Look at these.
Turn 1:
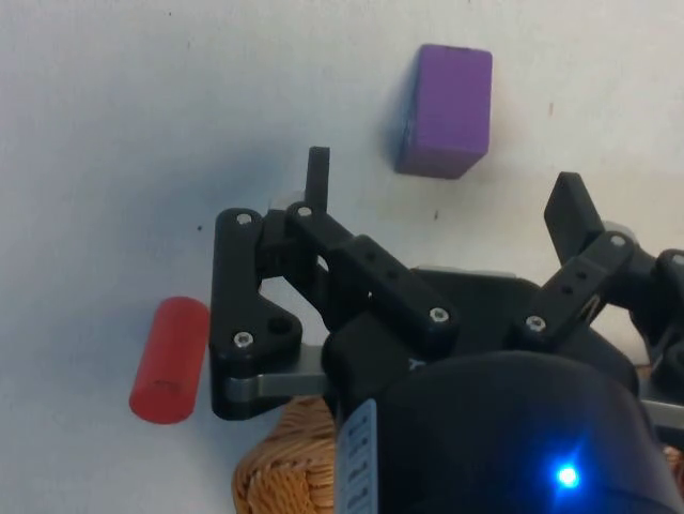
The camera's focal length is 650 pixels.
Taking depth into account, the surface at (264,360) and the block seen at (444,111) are 6 in apart.
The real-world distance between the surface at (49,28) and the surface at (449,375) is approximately 9 in.
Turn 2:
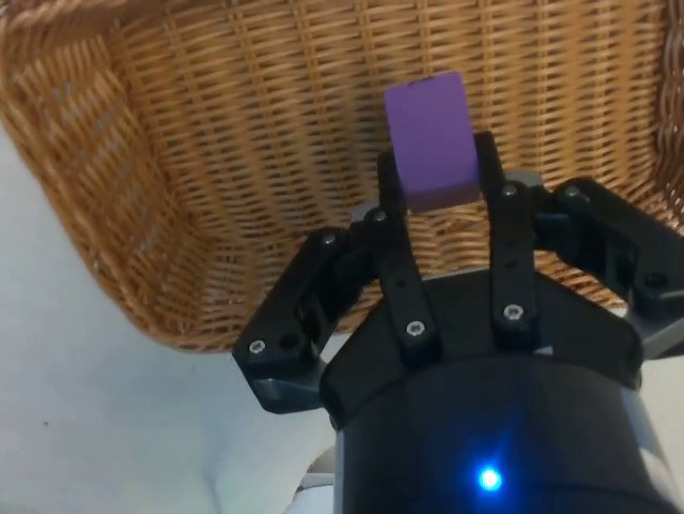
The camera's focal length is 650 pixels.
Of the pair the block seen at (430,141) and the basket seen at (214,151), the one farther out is the basket.
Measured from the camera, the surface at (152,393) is 18 in away.
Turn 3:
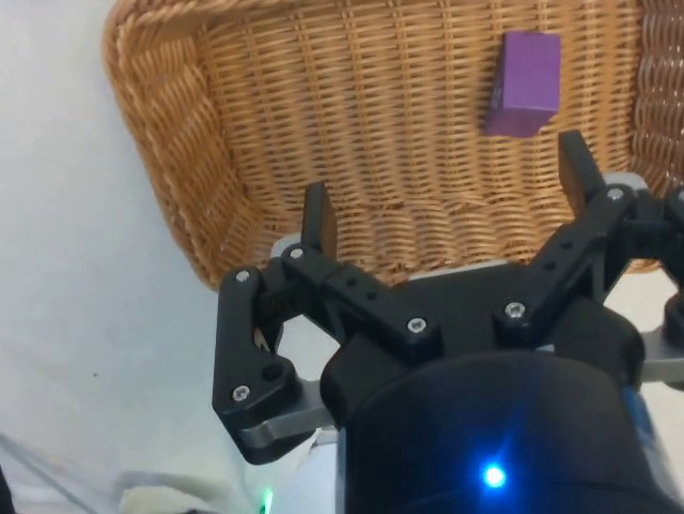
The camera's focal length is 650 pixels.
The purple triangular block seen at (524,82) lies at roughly 13 in from the camera.
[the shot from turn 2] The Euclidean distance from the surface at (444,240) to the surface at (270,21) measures 5 in.
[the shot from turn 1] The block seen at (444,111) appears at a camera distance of 10 in.
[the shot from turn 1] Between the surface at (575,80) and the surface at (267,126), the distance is 5 in.
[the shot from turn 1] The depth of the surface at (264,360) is 6 in.
